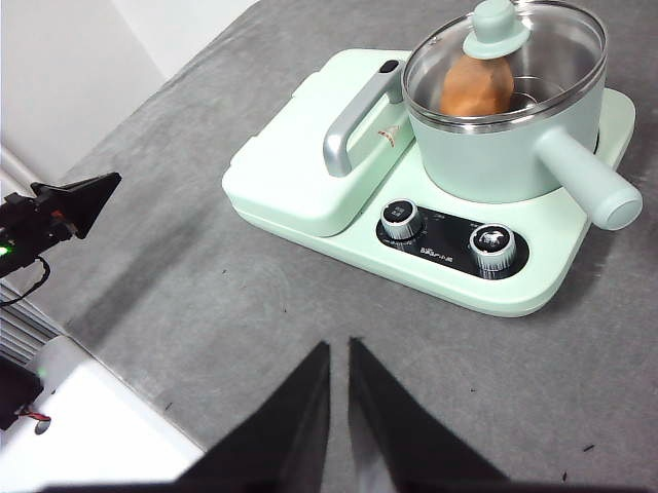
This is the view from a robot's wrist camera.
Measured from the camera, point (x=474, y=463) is 70 mm away.
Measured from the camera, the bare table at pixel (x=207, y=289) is 534 mm away.
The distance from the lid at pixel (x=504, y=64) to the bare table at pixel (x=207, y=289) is 381 mm.
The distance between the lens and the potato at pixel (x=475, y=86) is 378 mm.
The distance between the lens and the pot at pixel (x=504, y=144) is 347 mm.
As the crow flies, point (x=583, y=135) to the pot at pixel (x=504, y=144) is 67 mm.
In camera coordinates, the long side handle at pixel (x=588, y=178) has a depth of 305 mm.
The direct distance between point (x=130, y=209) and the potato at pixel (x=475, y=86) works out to 529 mm.
